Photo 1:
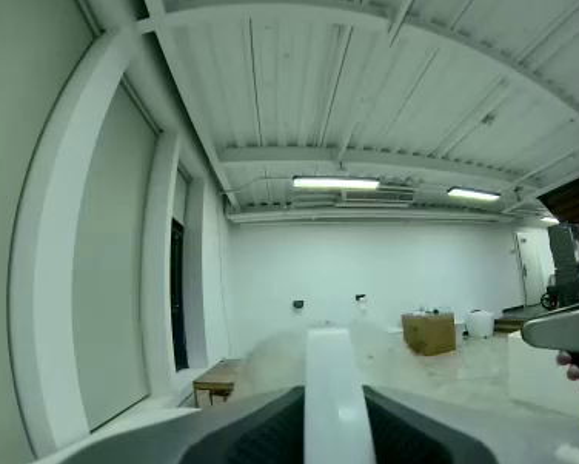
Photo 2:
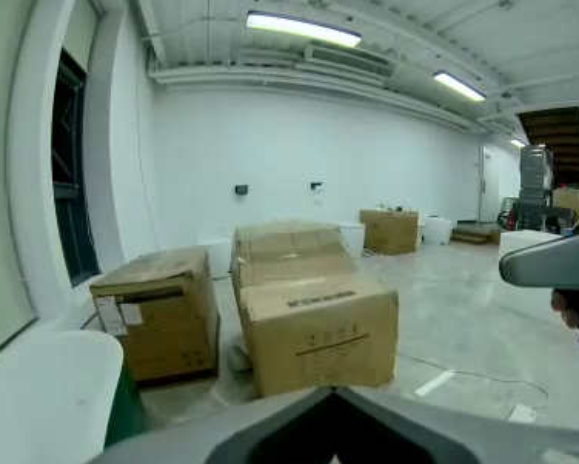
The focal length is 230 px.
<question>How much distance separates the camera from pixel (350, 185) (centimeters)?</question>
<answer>345</answer>
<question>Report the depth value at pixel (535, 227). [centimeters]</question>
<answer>252</answer>
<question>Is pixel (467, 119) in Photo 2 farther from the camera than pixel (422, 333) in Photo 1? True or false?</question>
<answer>true</answer>
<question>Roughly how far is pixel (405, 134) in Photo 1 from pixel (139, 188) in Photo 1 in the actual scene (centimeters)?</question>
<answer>261</answer>
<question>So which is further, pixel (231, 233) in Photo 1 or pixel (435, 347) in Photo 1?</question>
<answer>pixel (231, 233) in Photo 1</answer>
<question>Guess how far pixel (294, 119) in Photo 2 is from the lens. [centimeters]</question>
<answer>313</answer>
